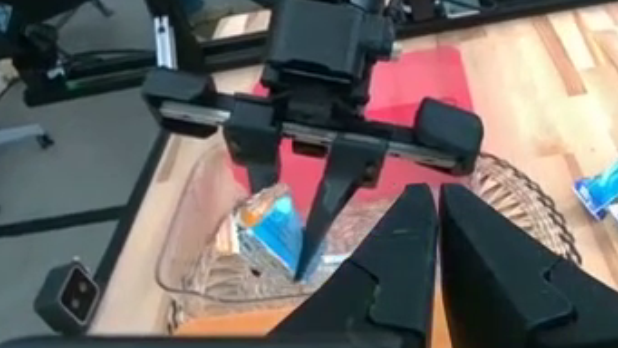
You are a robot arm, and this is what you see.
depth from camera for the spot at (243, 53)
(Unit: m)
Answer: 0.92 metres
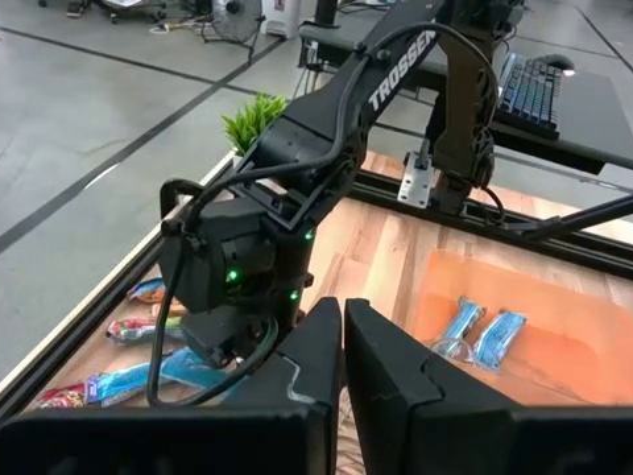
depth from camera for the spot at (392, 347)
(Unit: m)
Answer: 0.08 metres
